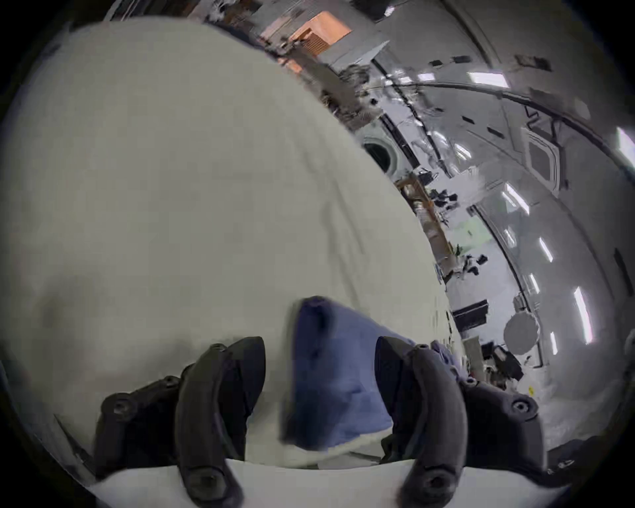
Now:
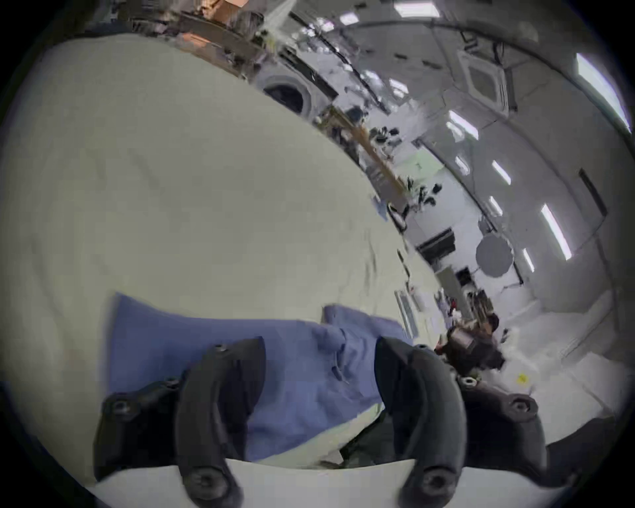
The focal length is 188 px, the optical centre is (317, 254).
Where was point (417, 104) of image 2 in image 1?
[478, 171]
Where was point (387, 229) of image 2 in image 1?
[442, 293]
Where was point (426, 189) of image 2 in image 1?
[472, 258]
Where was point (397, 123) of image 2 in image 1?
[457, 188]
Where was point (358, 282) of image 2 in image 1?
[434, 327]
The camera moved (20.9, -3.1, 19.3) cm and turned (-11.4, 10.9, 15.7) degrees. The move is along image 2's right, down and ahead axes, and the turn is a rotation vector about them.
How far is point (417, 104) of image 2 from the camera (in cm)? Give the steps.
Same point in image 1: (478, 171)
Lens distortion: too large to triangulate
Estimated depth ≈ 466.8 cm
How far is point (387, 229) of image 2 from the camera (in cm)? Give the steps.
Same point in image 1: (442, 293)
Lens distortion: too large to triangulate
Estimated depth ≈ 85.4 cm
